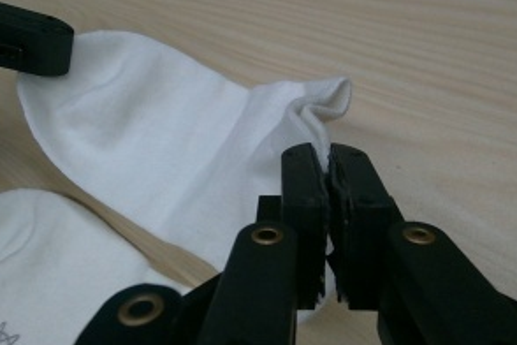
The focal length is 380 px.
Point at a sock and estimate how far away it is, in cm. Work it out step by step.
Location: (167, 138)
Endpoints: (153, 233), (190, 59)
Apparent size = √((190 − 153)² + (233 − 59)²) = 178 px
True size ≈ 9.5 cm
Depth = focal length × true size ÷ apparent size = 380 × 9.5 ÷ 178 = 20.3 cm
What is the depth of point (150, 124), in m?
0.196
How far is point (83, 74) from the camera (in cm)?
17.6
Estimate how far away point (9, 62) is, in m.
0.171
